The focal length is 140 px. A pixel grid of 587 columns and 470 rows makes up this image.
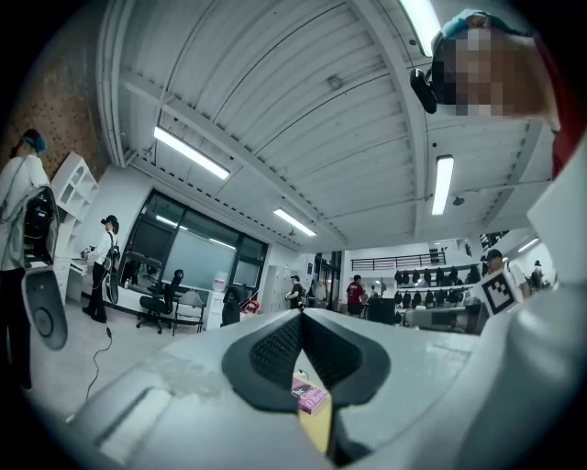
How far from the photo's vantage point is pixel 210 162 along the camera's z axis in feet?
4.784

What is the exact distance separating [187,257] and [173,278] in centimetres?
74.5

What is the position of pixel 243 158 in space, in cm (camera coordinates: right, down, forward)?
(-70.0, -105.7, 159.9)

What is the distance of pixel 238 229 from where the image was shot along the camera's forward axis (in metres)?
3.696

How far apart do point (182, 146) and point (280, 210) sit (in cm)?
171.3

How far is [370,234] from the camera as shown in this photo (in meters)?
3.421

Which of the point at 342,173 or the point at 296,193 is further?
the point at 296,193

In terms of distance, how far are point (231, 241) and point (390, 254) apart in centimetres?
526.5

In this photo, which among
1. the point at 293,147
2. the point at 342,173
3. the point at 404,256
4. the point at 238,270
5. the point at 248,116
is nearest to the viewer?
the point at 248,116

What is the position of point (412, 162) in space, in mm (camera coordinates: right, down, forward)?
(1501, -989, 1355)

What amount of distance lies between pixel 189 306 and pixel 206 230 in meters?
1.802

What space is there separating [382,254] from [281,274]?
12.087 ft

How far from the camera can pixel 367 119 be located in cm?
107.0

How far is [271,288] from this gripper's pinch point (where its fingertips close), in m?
3.692

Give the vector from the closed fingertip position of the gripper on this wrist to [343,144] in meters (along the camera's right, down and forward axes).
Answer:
(0.546, -1.175, 1.303)

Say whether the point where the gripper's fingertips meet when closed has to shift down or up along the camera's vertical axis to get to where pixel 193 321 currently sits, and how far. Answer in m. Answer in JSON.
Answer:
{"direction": "down", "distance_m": 1.691}

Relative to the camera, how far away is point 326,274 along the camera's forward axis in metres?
5.311

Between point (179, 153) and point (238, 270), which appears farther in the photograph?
point (238, 270)

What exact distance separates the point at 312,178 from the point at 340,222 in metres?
1.448

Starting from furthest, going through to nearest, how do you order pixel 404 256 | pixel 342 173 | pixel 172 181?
pixel 404 256 → pixel 172 181 → pixel 342 173

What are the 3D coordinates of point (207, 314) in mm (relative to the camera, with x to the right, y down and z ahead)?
(-1835, 1560, 2351)

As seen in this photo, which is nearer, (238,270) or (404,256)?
(238,270)

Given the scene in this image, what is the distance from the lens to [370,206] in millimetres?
2381

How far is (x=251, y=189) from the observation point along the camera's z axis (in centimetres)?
248.1

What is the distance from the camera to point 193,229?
2.854 m

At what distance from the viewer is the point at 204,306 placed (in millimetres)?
2217

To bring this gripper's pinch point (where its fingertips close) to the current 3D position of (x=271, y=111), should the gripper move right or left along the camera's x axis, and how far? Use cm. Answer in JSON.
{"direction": "left", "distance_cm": 27.4}
